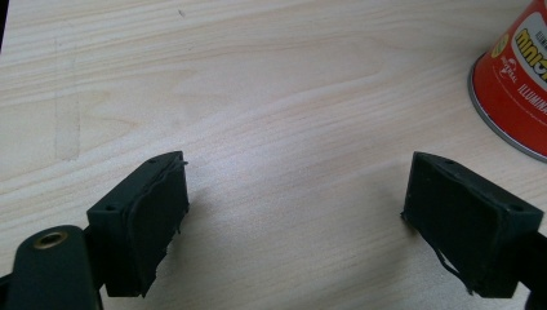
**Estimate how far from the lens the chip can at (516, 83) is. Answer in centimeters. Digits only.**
10.7

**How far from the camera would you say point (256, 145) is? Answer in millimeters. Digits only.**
116

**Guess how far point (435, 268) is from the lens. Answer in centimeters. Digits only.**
9.4

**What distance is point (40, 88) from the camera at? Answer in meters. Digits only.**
0.130

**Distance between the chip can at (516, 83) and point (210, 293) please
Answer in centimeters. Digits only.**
13.6

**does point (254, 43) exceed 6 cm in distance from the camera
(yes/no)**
Yes.

